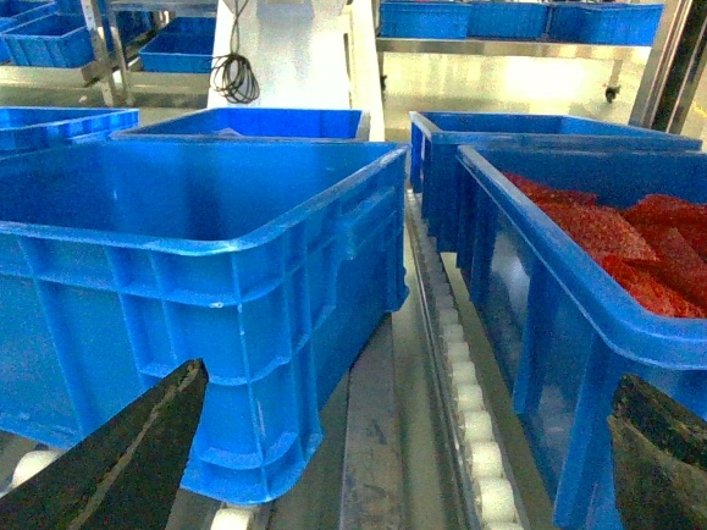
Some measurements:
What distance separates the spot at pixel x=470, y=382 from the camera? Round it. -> 43 cm
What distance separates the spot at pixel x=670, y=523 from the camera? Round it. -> 8 cm
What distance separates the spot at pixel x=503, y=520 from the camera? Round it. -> 29 cm
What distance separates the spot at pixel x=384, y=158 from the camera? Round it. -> 43 cm
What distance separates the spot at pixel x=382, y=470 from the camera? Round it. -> 31 cm
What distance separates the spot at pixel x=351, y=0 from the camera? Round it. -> 127 cm
